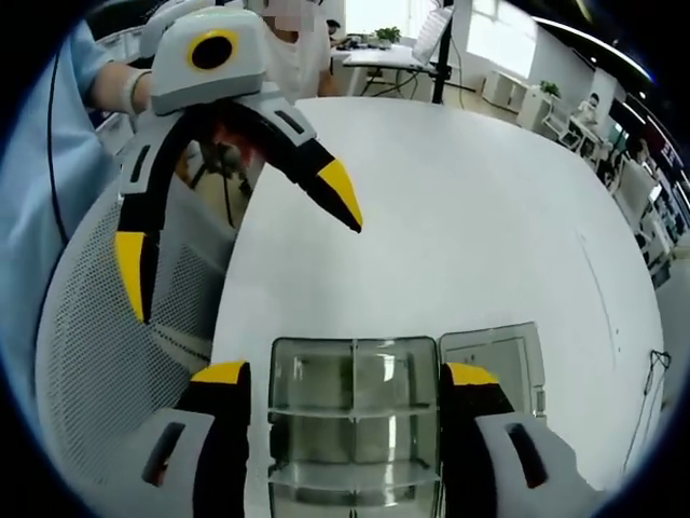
Prompt: the depth at the box at (x=355, y=348), in millimetres? Format: JSON
Response: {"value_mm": 156}

Prompt: Distance of point (x=501, y=201) from the lens, in millimetres? Format: JSON
Response: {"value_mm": 291}

Prompt: How far away from the viewer does point (x=427, y=175) sit, in millimetres? Format: JSON
Response: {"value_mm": 314}

Prompt: Need the farther of point (x=287, y=283) and point (x=261, y=371) from the camera. Format: JSON
Response: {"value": "point (x=287, y=283)"}

